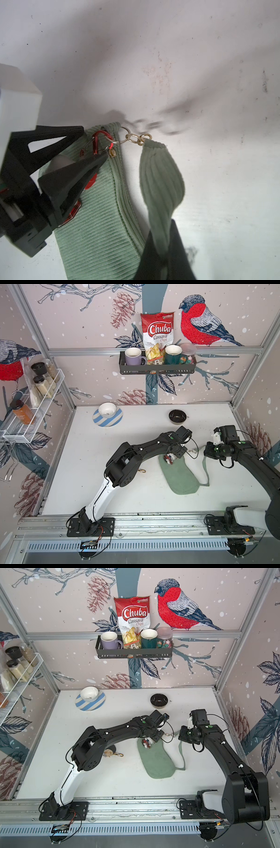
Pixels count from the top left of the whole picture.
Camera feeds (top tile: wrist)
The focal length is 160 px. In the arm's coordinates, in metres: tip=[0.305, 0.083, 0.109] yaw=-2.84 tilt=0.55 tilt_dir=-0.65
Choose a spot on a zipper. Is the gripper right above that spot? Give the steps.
Zipper: at (122, 193)
Going straight down, the gripper lands at: (191, 181)
Error right in the picture ≈ -0.088 m
Error up in the picture ≈ -0.021 m
Picture right, in the arm's axes = (cos(yaw), sin(yaw)) = (cos(-2.84), sin(-2.84)) = (-0.955, -0.297)
Picture up, in the arm's axes = (-sin(yaw), cos(yaw)) = (0.297, -0.955)
Move = error right × picture right + error up × picture up = -0.088 × (-0.955, -0.297) + (-0.021) × (0.297, -0.955) = (0.078, 0.046) m
Goal = tip + move = (0.305, 0.083) + (0.078, 0.046) = (0.383, 0.129) m
Length of the move = √(0.078² + 0.046²) = 0.091 m
Lined up (within 0.02 m)? 0.091 ≥ 0.02, so no
